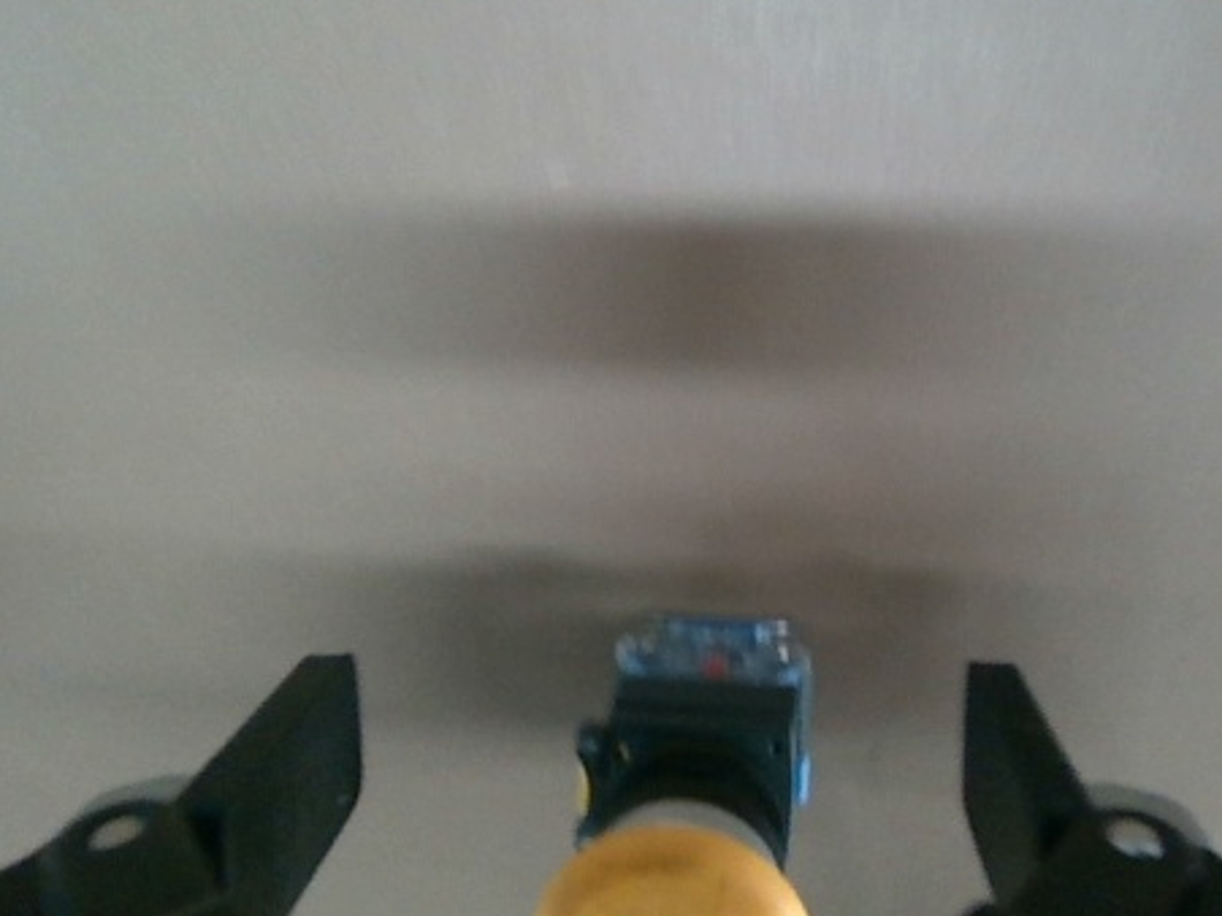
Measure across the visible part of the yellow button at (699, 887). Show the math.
True size ≈ 3.4 cm
Edge pixels: (545, 887), (792, 887)
Apparent size = 792 − 545 = 247 px
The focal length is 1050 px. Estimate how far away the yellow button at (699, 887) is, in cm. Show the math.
Distance = focal length × true size ÷ apparent size = 1050 × 3.4 ÷ 247 = 14.5 cm
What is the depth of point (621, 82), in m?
0.198
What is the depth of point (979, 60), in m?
0.195
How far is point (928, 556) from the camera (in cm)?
20.9
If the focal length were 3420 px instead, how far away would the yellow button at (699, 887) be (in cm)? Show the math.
Distance = focal length × true size ÷ apparent size = 3420 × 3.4 ÷ 247 = 47.1 cm
